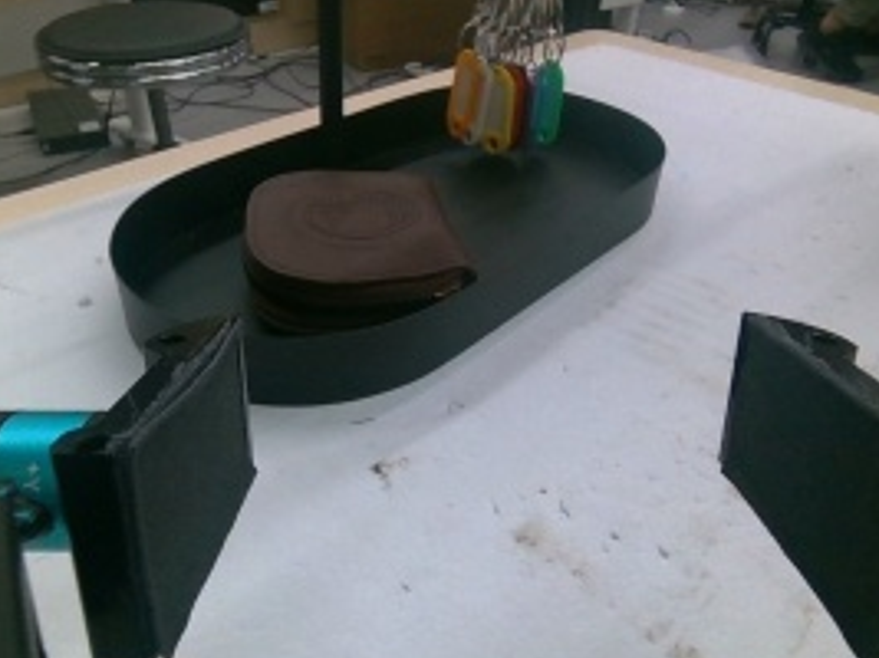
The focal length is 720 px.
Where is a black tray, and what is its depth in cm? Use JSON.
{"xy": [548, 205], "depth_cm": 37.6}
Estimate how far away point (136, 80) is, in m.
1.01
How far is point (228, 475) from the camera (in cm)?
9.5
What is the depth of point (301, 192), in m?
0.31
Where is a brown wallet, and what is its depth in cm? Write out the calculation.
Pixel: (353, 248)
Opposite edges: (245, 251), (465, 251)
Size in the image = 465 - 245 = 220 px
Real size: about 8.3 cm
Depth = focal length * real size / size in the image = 720 * 8.3 / 220 = 27.2 cm
